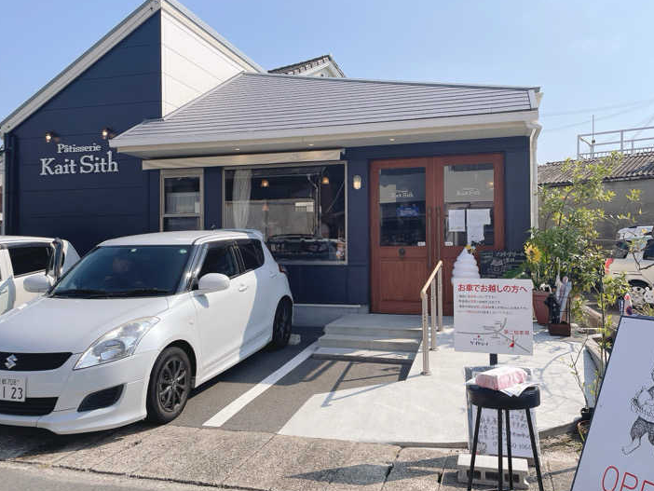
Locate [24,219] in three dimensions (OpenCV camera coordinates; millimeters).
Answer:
(-5772, -498, 9938)

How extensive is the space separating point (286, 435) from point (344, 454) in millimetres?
559

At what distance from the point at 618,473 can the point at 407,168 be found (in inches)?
242

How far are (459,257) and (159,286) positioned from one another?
4.26 meters

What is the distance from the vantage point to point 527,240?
721cm

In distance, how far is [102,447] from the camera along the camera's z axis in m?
3.85

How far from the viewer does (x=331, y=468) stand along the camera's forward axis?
3.46 m

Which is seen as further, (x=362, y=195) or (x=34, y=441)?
(x=362, y=195)

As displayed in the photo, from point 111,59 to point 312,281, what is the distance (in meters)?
5.73

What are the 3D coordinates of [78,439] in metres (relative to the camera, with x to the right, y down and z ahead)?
(-1.91, 1.49, 4.02)

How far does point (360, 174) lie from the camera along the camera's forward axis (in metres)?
8.09

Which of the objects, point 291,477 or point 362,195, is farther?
point 362,195

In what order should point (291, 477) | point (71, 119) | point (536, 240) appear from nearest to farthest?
point (291, 477) < point (536, 240) < point (71, 119)

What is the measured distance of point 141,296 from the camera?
15.1 feet

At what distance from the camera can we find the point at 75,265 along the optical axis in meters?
5.28

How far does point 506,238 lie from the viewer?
7540mm

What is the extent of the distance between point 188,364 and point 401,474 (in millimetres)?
2088

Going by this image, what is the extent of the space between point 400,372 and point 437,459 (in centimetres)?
201

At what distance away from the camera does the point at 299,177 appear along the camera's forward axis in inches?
333

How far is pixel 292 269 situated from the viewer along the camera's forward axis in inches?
330

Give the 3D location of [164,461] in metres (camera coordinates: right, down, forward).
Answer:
(-1.12, 1.49, 3.60)

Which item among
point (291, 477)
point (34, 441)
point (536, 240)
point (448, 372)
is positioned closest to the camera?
point (291, 477)
